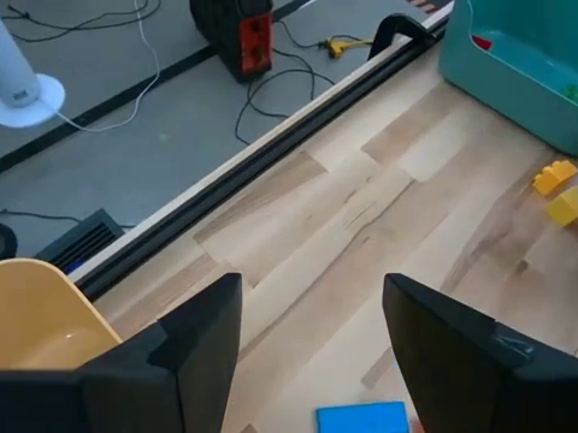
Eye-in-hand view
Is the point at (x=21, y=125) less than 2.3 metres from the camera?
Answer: Yes.
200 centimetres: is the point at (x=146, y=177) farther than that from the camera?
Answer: No.
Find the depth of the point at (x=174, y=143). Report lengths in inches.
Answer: 60.4 inches.
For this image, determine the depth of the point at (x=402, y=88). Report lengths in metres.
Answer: Around 0.545 metres.
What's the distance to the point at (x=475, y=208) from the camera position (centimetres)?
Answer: 45.6 centimetres, roughly.
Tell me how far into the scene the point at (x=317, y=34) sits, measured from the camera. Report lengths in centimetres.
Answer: The point at (x=317, y=34) sits about 189.7 centimetres away.
